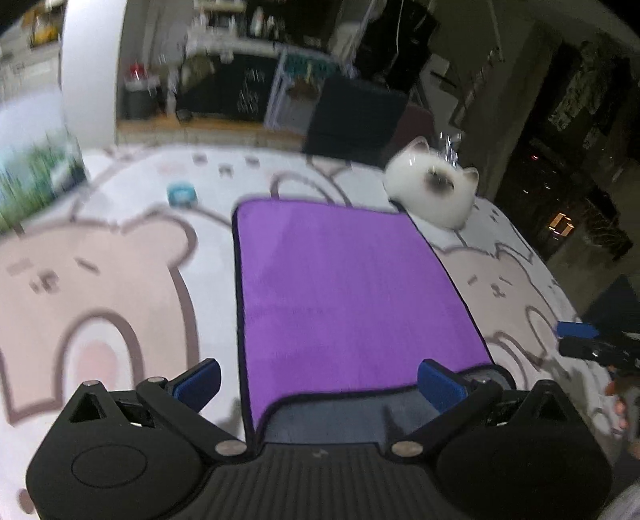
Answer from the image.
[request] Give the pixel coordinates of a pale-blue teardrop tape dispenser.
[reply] This image doesn't seem to have a pale-blue teardrop tape dispenser in it.
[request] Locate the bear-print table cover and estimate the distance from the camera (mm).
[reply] (100, 280), 238mm
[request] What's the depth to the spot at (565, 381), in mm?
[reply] Around 347mm.
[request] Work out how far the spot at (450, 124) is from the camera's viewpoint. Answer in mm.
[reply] Estimated at 1963mm.
